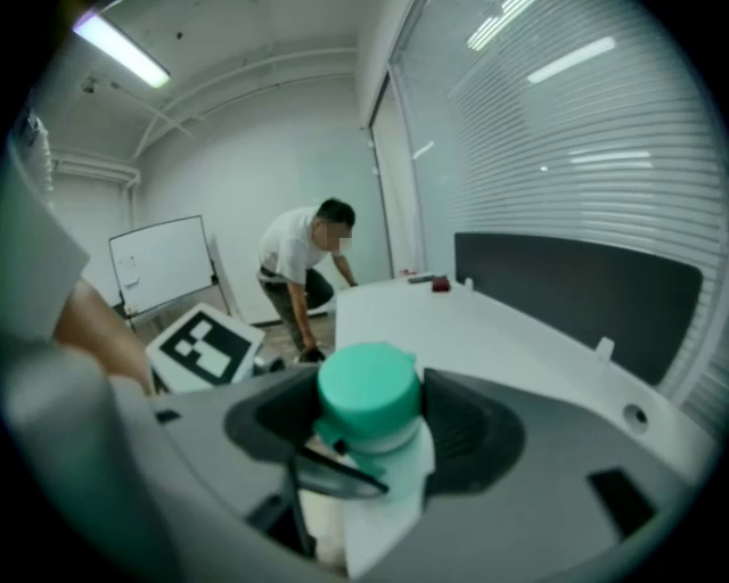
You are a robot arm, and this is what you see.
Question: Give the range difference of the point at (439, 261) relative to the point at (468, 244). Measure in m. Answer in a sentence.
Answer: My estimate is 0.33 m.

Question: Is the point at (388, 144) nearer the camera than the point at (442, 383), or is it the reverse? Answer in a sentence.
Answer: The nearer one is the point at (442, 383).

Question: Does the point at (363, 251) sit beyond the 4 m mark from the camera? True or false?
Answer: false

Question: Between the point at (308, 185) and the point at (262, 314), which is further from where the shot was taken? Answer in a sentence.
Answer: The point at (262, 314) is further.

